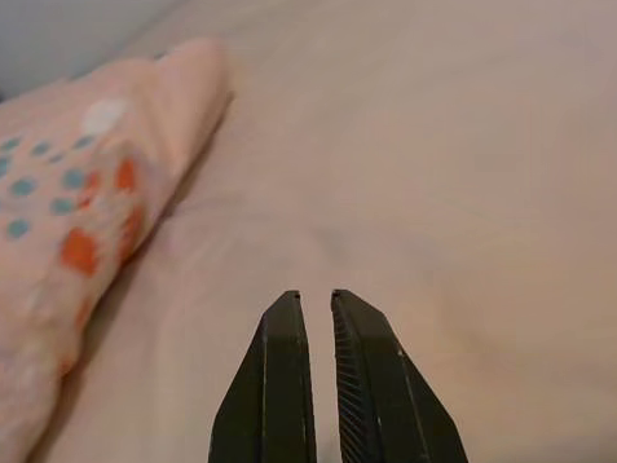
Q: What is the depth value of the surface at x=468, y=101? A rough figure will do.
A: 12in or so.
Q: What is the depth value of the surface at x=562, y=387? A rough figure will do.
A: 6in or so.
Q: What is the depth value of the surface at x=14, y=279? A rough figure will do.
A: 11in or so.
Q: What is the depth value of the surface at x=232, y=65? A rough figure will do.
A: 21in or so.
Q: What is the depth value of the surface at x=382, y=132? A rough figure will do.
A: 13in or so.
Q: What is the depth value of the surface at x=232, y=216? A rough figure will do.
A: 13in or so.
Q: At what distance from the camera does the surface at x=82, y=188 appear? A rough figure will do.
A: 13in.
